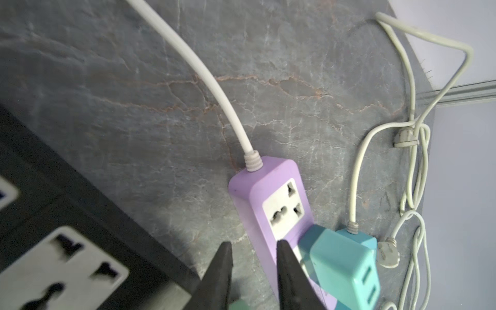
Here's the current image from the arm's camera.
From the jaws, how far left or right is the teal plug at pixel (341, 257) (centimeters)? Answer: right by 6.0 cm
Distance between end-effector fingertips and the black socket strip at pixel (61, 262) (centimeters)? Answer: around 7.9 cm
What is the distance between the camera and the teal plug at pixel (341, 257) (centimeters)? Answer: around 11.4 cm
